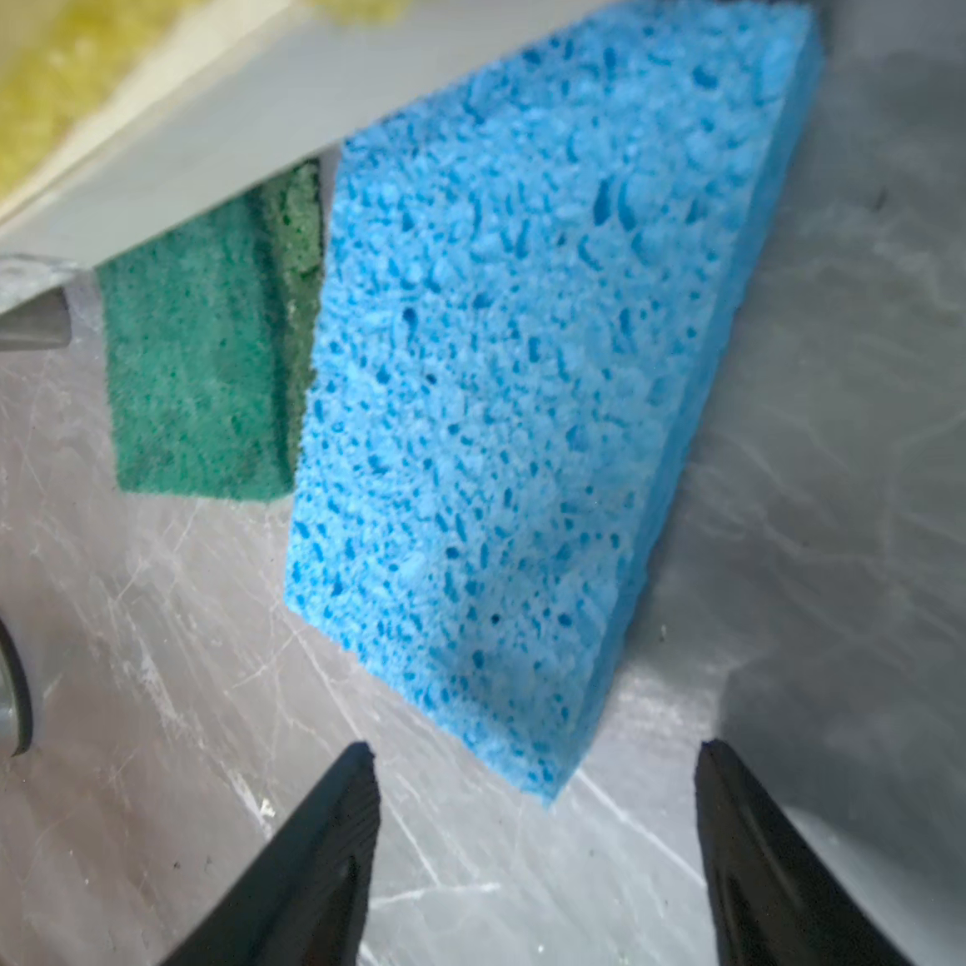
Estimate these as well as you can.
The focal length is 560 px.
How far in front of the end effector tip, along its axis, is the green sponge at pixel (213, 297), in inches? 2.6 inches
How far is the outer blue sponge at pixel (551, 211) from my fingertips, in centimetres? 8.5 centimetres
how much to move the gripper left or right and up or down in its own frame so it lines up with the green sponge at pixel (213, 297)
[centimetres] Left by 7.0 centimetres, then up by 6.0 centimetres
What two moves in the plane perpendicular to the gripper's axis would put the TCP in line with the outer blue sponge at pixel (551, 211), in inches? Right by 0.1 inches, then up by 3.1 inches
